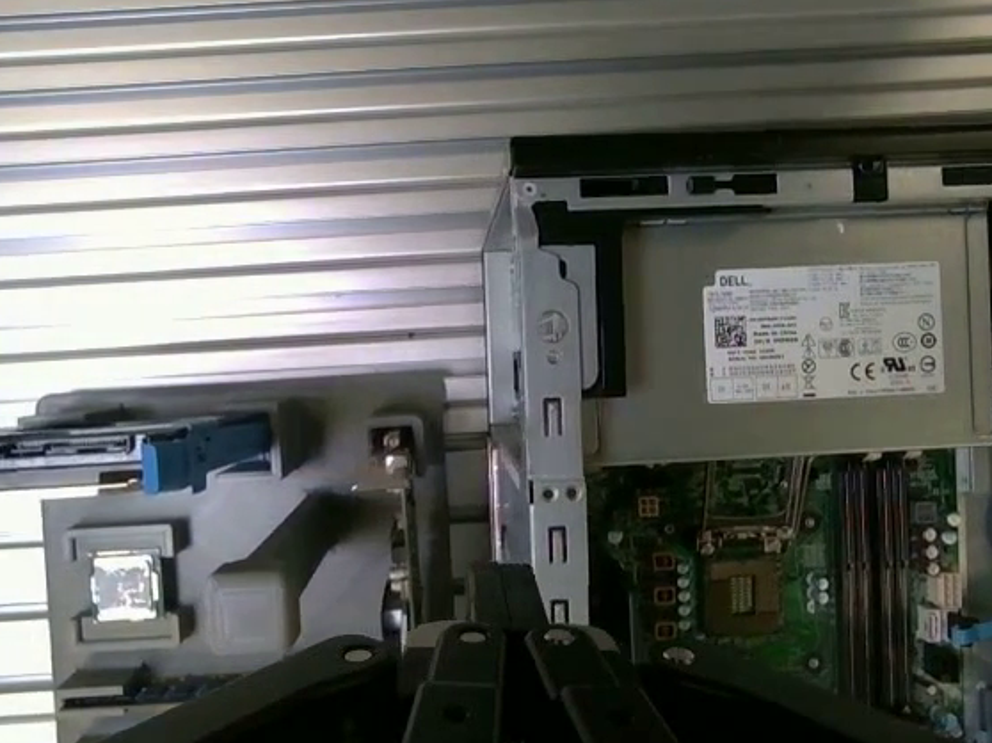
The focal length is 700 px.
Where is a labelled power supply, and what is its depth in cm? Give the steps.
Location: (662, 361)
Endpoints: (784, 219), (797, 454)
Size in pixels = √((797 - 784)² + (454 - 219)²) = 235 px
Actual size ≈ 7.5 cm
Distance = focal length × actual size / size in pixels = 700 × 7.5 / 235 = 22.3 cm
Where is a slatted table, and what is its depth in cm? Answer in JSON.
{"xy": [200, 112], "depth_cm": 37.8}
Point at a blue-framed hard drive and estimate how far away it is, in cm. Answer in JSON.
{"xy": [48, 457], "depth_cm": 22.6}
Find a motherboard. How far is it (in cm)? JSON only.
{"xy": [662, 575], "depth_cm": 36.5}
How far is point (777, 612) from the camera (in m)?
0.367
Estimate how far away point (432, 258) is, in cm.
37.9
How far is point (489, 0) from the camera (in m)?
0.378
